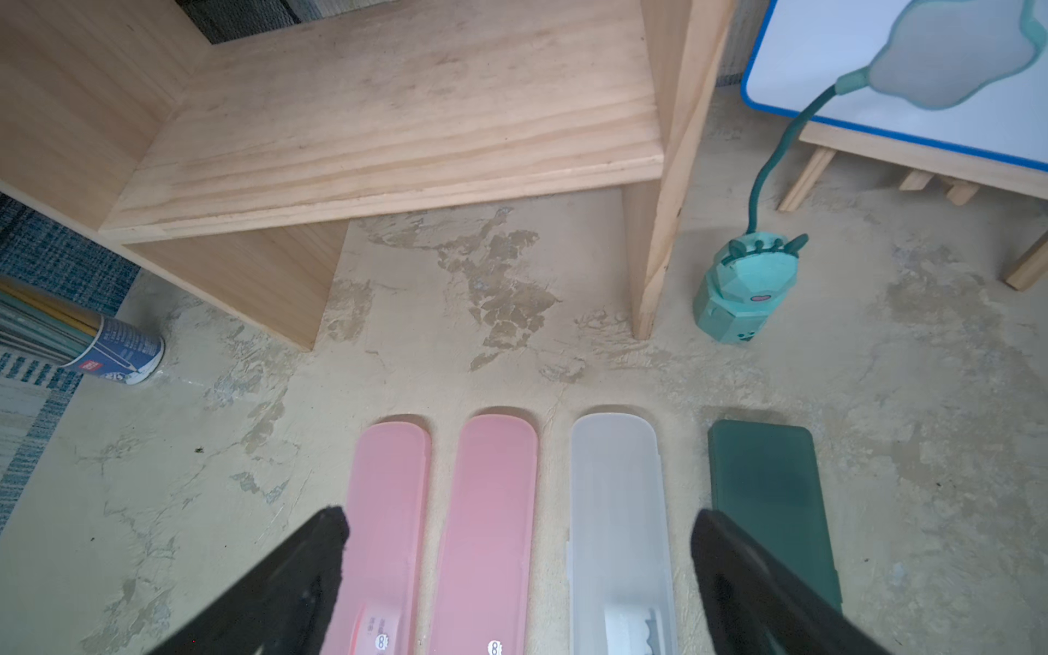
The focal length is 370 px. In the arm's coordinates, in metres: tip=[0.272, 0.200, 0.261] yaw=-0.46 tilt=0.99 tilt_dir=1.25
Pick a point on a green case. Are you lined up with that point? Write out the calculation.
Green case: pixel (762, 456)
Spot straight below the gripper: (580, 544)
Offset right in the image ≈ 0.148 m
Offset up in the image ≈ 0.058 m
Image right, in the arm's axes = (cos(yaw), sin(yaw)) = (cos(-0.46), sin(-0.46)) = (0.896, -0.444)
Image up, in the arm's axes = (-sin(yaw), cos(yaw)) = (0.444, 0.896)
Move = offset right × image right + offset up × image up = 0.148 × (0.896, -0.444) + 0.058 × (0.444, 0.896) = (0.158, -0.014) m
Goal = tip + move = (0.272, 0.200) + (0.158, -0.014) = (0.430, 0.186) m
Length of the move = √(0.158² + (-0.014)²) = 0.159 m
Lined up (within 0.02 m)? 0.159 ≥ 0.02, so no
